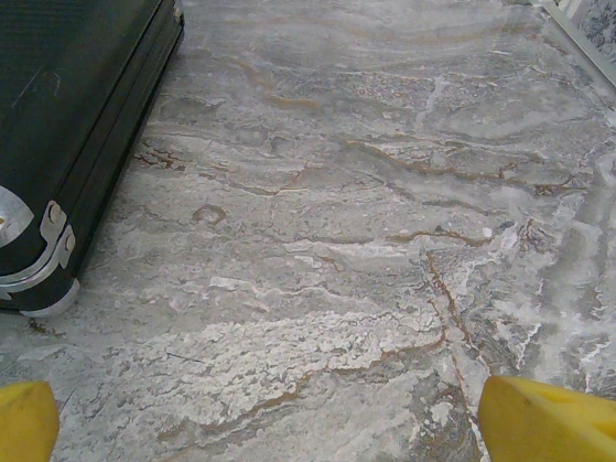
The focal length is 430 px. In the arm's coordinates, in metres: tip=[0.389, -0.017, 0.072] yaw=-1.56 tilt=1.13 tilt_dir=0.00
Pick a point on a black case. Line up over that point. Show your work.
Black case: at (22, 105)
Where the gripper would land: (268, 458)
Gap right in the image ≈ -0.079 m
Gap up in the image ≈ 0.091 m
Image right, in the arm's axes = (cos(yaw), sin(yaw)) = (cos(-1.56), sin(-1.56)) = (0.011, -1.000)
Image up, in the arm's axes = (-sin(yaw), cos(yaw)) = (1.000, 0.011)
Move = gap right × image right + gap up × image up = -0.079 × (0.011, -1.000) + 0.091 × (1.000, 0.011) = (0.090, 0.080) m
Goal = tip + move = (0.389, -0.017) + (0.090, 0.080) = (0.479, 0.063) m
Distance to move = √(0.090² + 0.080²) = 0.120 m
Lined up to begin with (within 0.02 m)? 0.120 ≥ 0.02, so no
